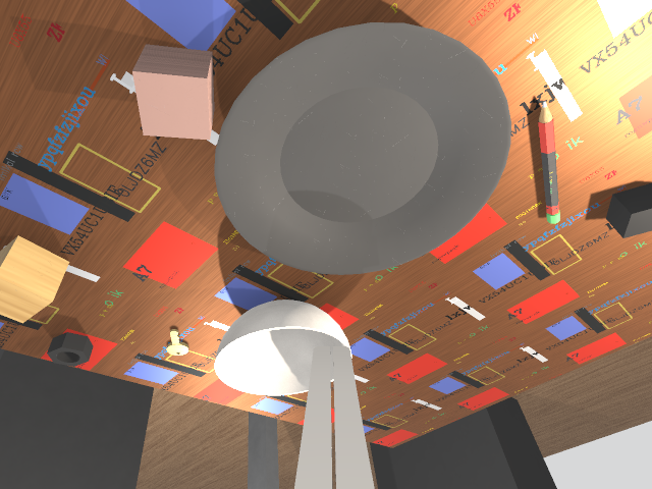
- Checking alignment with the block at [175, 92]: does the arm go left or right?
- left
- Checking alignment with the block at [632, 211]: does the arm go left or right?
- right
- Checking alignment with the bowl at [276, 349]: does the arm go left or right?
- left
- Checking alignment with the nut: does the arm go left or right?
- left
- Checking alignment with the plate at [363, 148]: does the arm go left or right?
- right
